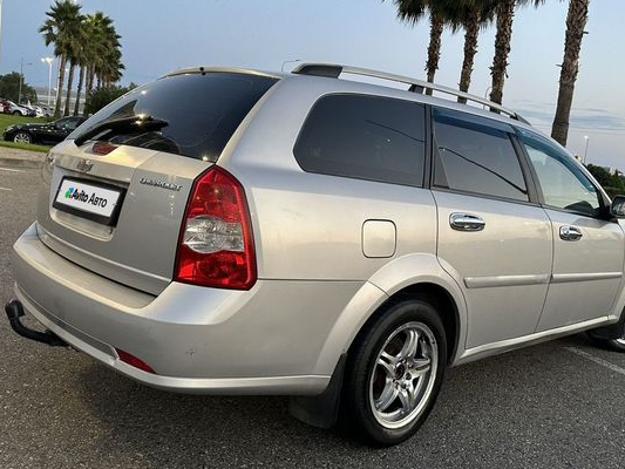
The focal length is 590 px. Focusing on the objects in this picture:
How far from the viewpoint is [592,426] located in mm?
3327

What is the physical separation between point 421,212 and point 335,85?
0.73 metres

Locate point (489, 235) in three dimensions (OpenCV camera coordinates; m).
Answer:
(0.94, 0.00, 3.09)

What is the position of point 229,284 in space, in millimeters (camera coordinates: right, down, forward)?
(-315, 188, 2262)

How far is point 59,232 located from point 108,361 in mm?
805

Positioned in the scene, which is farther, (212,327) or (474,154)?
(474,154)

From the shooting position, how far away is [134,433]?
2.79 m

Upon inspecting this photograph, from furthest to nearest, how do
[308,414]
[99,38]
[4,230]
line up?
[99,38]
[4,230]
[308,414]

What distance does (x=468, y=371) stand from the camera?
3990 millimetres

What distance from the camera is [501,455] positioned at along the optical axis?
2.90 m

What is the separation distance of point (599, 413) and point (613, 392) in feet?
1.49

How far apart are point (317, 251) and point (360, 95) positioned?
88 cm

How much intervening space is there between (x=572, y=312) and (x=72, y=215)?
3112 mm

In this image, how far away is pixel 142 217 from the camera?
2419 mm

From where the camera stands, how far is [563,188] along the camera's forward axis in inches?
150

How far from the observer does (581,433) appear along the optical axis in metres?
3.22

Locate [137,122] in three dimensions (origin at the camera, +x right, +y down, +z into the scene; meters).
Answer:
(-0.80, -0.52, 2.73)

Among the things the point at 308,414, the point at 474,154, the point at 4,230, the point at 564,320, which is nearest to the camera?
the point at 308,414

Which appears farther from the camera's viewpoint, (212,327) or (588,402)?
(588,402)

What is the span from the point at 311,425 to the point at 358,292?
709mm

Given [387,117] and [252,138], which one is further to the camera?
[387,117]

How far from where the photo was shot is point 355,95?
2.80 metres

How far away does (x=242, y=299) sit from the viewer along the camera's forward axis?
226 centimetres
